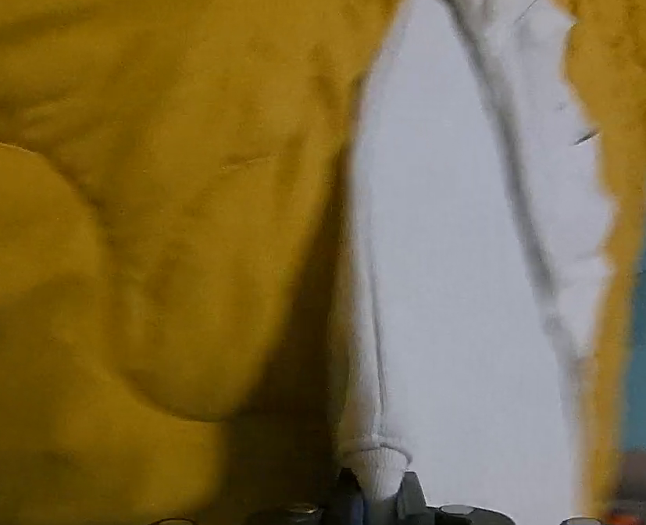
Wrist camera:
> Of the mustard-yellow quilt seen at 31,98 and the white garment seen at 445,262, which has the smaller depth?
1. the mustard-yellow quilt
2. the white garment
1
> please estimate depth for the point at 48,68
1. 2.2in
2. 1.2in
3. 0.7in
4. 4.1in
4
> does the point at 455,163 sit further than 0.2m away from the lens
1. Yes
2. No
1
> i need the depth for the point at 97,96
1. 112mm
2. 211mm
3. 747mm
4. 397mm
1
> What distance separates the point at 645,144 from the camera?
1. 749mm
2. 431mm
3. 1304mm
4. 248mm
3
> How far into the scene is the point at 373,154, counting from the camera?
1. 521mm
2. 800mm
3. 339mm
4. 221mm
4
